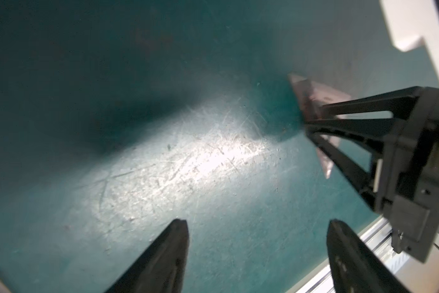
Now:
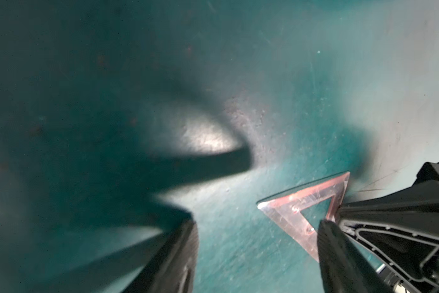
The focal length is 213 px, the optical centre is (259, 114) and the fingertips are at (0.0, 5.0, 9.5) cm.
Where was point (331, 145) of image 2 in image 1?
[256, 69]
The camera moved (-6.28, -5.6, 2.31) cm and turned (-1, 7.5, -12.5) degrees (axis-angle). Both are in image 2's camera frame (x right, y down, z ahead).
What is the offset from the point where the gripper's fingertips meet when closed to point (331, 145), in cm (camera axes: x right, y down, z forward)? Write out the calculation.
Same point in image 1: (256, 69)
Lens distortion: small
With the camera's turn undone = (256, 69) rotated by (1, -7.5, 12.5) degrees = (238, 62)
Parallax in x = 238 - 331 = -93 px
Pixels from centre = 238 - 259 = -21 px
Depth = (focal length * move right - pixels from centre * move ahead) / parallax = (213 * (-6.28) - (-21) * 2.31) / (-93) = (-1337.64 - (-48.51)) / (-93) = -1289.13 / (-93) = 13.9 cm
Right of the camera = (x - centre x) * depth / focal length = (331 - 259) * 13.9 / 213 = 4.7 cm
Down from the camera = (y - centre y) * depth / focal length = (145 - 114) * 13.9 / 213 = 2.0 cm
From the fingertips = (right, down, depth) - fingertips = (4.7, 2.0, 13.9) - (0.0, 5.0, 9.5) = (4.7, -3.0, 4.4) cm
Between the fingers? no
